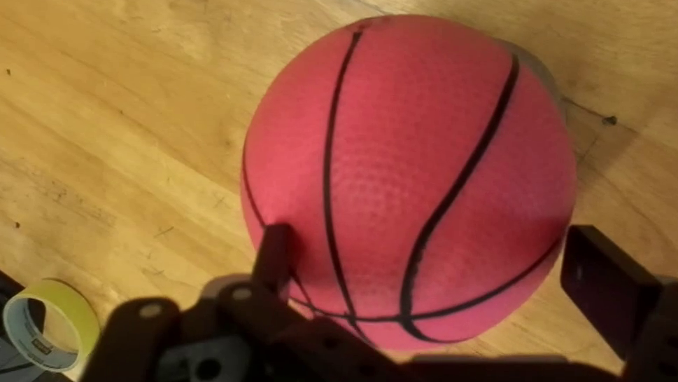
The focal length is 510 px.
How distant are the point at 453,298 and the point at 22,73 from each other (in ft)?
1.261

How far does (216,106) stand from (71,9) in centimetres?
12.5

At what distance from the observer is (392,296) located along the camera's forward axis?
0.469ft

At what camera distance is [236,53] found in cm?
31.2

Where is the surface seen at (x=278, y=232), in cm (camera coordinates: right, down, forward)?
(-1.7, 1.2, 14.7)

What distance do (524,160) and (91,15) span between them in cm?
31.5

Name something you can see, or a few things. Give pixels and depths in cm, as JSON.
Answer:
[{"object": "basketball", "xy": [406, 176], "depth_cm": 13.6}]

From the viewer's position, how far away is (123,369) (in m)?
0.091

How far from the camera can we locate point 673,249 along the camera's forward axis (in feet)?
0.863

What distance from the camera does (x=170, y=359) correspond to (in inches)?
4.12

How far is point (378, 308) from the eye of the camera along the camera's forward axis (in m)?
0.146

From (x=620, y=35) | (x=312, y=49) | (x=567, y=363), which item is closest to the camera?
(x=567, y=363)

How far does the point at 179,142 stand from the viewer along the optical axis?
354 millimetres

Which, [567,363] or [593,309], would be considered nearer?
[567,363]

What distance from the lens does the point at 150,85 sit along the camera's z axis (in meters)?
0.345

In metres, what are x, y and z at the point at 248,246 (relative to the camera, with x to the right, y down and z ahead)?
(-0.065, 0.039, 0.366)

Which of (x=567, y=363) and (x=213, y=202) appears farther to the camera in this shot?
(x=213, y=202)

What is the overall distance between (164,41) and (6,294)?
326mm
